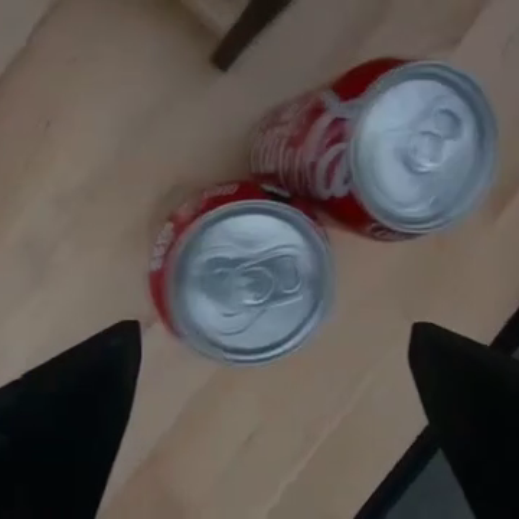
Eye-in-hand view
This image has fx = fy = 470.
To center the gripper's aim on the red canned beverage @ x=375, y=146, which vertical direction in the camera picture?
Up.
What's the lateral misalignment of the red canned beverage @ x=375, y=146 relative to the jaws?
Right by 3.6 centimeters.
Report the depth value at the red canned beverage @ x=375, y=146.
15.5 centimeters.
